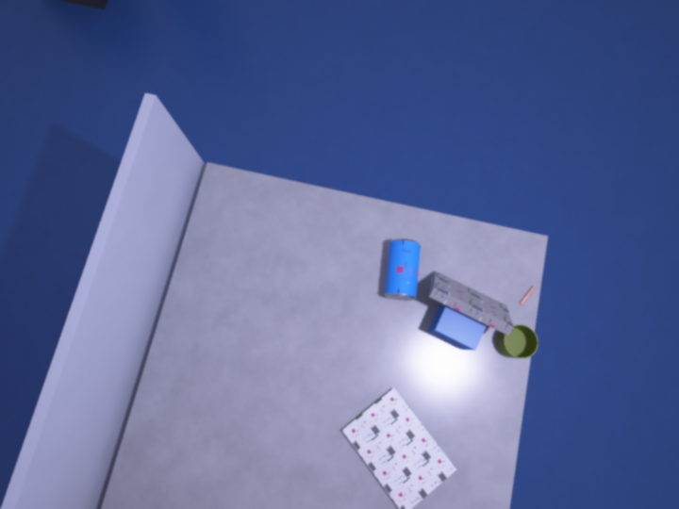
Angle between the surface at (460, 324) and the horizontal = 0°
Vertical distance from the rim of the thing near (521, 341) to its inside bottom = 50 mm
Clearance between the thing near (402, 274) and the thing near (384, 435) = 183 mm
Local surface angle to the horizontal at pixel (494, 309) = 60°
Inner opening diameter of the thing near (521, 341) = 65 mm
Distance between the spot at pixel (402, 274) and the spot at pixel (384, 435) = 326 mm
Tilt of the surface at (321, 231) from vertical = 90°
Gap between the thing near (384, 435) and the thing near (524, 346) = 225 mm
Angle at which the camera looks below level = 78°
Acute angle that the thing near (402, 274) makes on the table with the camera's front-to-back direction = 7°
